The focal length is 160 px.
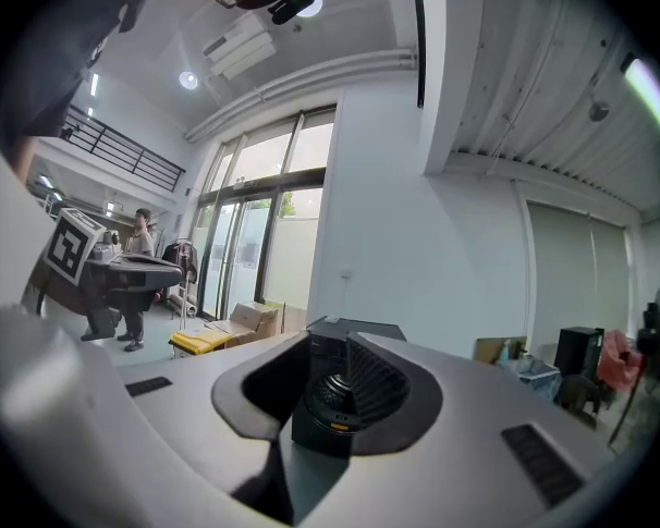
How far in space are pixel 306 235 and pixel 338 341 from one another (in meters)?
1.710

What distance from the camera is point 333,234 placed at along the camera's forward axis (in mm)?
1818

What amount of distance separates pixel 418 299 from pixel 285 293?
5.495 feet

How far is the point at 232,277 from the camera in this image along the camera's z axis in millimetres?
2673

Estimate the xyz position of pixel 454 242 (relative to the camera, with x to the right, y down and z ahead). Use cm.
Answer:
(125.0, -20.4, 142.1)

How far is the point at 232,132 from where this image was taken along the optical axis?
11.038 ft

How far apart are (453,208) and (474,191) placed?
1.234 feet

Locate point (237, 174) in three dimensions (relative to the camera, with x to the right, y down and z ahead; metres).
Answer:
(-2.096, -2.007, 3.163)

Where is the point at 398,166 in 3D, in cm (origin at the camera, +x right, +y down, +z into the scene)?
(80.8, -114.9, 168.4)

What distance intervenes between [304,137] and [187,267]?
344.5 centimetres

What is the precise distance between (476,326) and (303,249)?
7.280 feet

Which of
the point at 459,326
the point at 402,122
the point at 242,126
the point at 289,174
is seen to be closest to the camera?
the point at 459,326

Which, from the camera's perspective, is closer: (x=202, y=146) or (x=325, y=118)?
(x=325, y=118)

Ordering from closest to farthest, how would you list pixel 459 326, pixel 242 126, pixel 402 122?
1. pixel 459 326
2. pixel 402 122
3. pixel 242 126

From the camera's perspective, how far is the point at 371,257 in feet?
5.447

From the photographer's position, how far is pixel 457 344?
1.289m

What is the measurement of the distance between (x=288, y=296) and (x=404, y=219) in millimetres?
1769

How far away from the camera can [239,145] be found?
3286 millimetres

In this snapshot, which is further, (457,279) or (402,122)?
(402,122)

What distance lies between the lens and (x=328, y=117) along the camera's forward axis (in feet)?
8.651

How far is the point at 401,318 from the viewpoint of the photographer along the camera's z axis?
1.497 meters

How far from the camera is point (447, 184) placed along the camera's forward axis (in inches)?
58.67

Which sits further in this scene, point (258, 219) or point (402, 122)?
point (258, 219)
